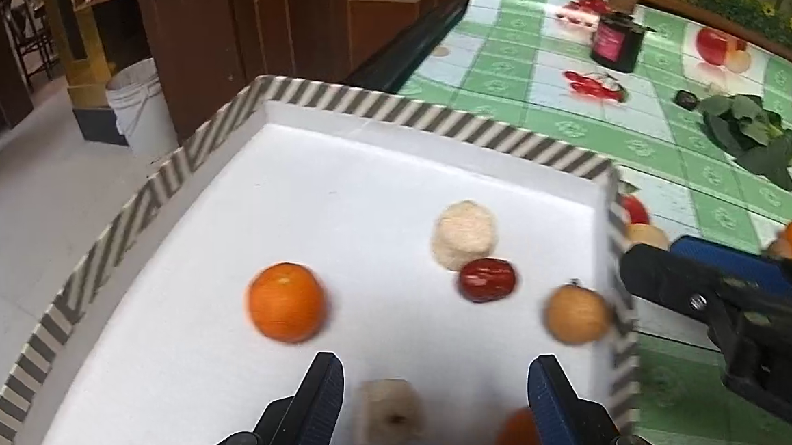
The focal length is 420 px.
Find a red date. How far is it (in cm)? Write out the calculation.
Location: (482, 278)
Edges: (458, 284), (516, 275)
Size in the image = √((516 − 458)² + (284 − 275)²) = 59 px
Actual size ≈ 2.7 cm
Depth = focal length × actual size ÷ size in the image = 420 × 2.7 ÷ 59 = 19.2 cm
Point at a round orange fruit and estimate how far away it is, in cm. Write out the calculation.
Location: (285, 297)
Edges: (286, 262), (286, 342)
Size in the image = 342 − 262 = 80 px
Actual size ≈ 3.1 cm
Depth = focal length × actual size ÷ size in the image = 420 × 3.1 ÷ 80 = 16.3 cm
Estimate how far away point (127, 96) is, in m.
1.22
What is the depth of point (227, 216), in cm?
20.1
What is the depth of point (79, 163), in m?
1.43
